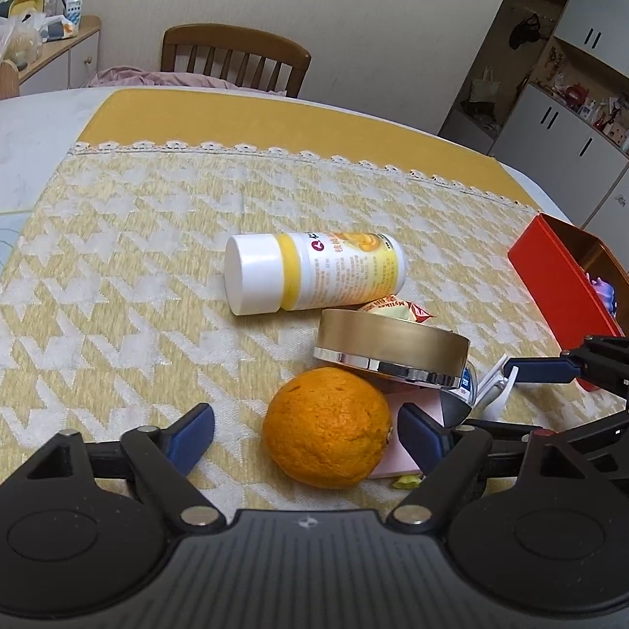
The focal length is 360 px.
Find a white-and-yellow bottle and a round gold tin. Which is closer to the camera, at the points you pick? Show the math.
White-and-yellow bottle: pixel (313, 276), depth ≈ 19.4 cm
Round gold tin: pixel (390, 346), depth ≈ 14.3 cm
Comparison: 14.3 < 19.4
Closer: round gold tin
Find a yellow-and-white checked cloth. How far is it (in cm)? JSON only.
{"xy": [127, 271], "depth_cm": 20.6}
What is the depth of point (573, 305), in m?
0.28
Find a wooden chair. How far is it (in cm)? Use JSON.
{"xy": [235, 61], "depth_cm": 85.3}
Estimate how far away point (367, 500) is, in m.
0.16
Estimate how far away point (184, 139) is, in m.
0.32
